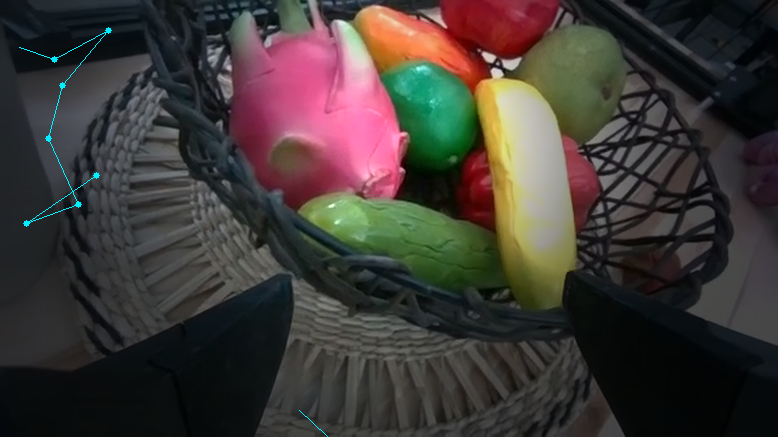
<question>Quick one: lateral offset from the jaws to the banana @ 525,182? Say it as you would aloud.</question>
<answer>two inches to the right</answer>
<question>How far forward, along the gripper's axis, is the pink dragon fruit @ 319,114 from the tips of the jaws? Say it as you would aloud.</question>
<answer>three inches</answer>
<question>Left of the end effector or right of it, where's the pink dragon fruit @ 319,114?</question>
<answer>left</answer>
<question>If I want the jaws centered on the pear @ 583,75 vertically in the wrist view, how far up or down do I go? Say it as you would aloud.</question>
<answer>two inches up</answer>
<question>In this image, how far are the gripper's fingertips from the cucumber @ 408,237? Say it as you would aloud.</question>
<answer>two inches</answer>
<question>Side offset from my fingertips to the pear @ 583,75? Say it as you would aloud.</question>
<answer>five inches to the right</answer>
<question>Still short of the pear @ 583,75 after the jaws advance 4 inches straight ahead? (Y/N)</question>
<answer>Y</answer>
